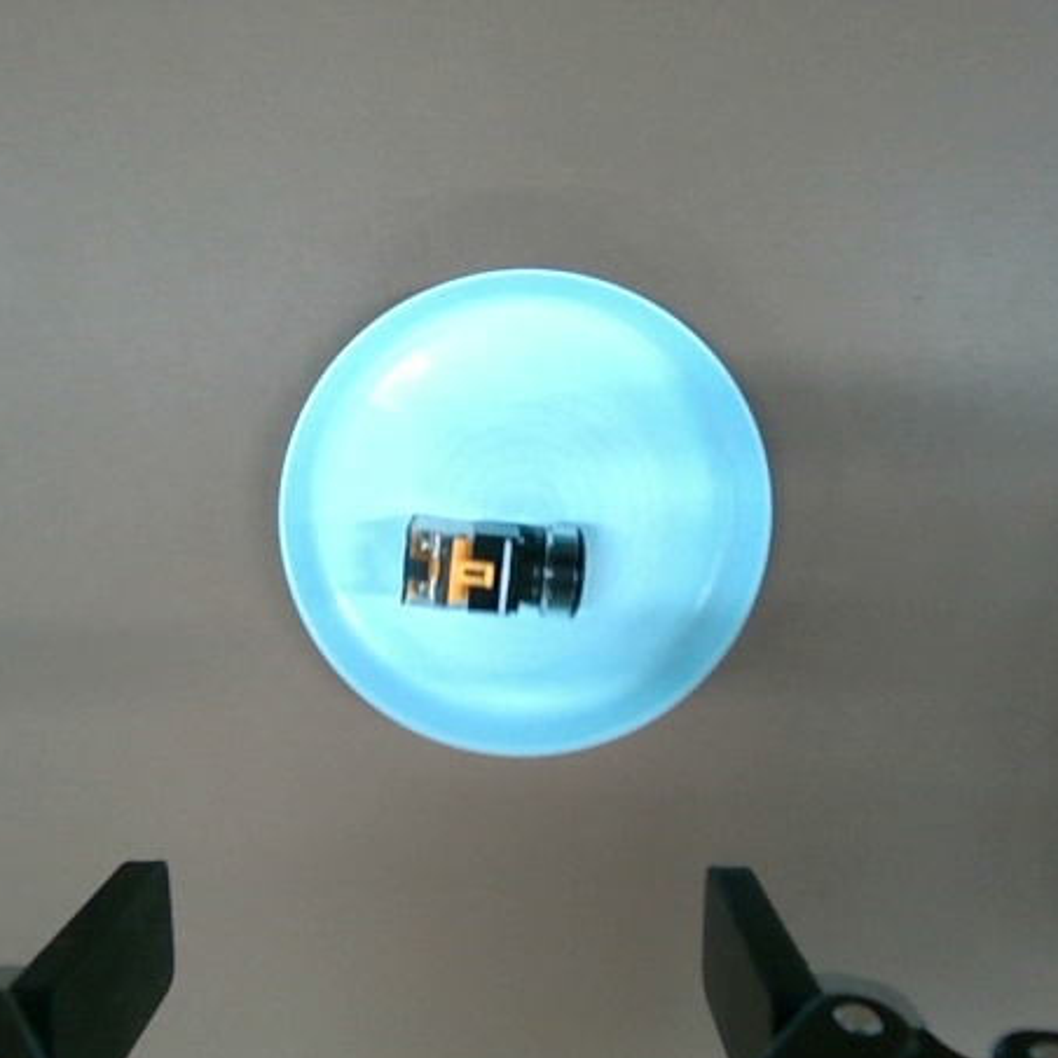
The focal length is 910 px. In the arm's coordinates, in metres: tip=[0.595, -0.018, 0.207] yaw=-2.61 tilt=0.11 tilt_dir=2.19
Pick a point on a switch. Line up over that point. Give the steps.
Switch: at (492, 565)
Going straight down, the gripper lands at: (464, 627)
Gap right in the picture: about 0.012 m
Gap up in the picture: about 0.032 m
Picture right, in the arm's axes = (cos(yaw), sin(yaw)) = (cos(-2.61), sin(-2.61)) = (-0.862, -0.507)
Picture up, in the arm's axes = (-sin(yaw), cos(yaw)) = (0.507, -0.862)
Move = gap right * picture right + gap up * picture up = 0.012 * (-0.862, -0.507) + 0.032 * (0.507, -0.862) = (0.006, -0.034) m
Goal = tip + move = (0.595, -0.018) + (0.006, -0.034) = (0.601, -0.052) m
Length of the move = sqrt(0.006^2 + (-0.034)^2) = 0.035 m
Lined up to begin with (within 0.02 m)? 0.035 >= 0.02, so no
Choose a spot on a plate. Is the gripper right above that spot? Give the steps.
Plate: at (675, 420)
Going straight down, the gripper lands at: (464, 627)
Gap right in the picture: about 0.083 m
Gap up in the picture: about 0.082 m
Picture right, in the arm's axes = (cos(yaw), sin(yaw)) = (cos(-2.61), sin(-2.61)) = (-0.862, -0.507)
Picture up, in the arm's axes = (-sin(yaw), cos(yaw)) = (0.507, -0.862)
Move = gap right * picture right + gap up * picture up = 0.083 * (-0.862, -0.507) + 0.082 * (0.507, -0.862) = (-0.030, -0.113) m
Goal = tip + move = (0.595, -0.018) + (-0.030, -0.113) = (0.565, -0.131) m
Length of the move = sqrt((-0.030)^2 + (-0.113)^2) = 0.117 m
Lined up (within 0.02 m)? 0.117 >= 0.02, so no
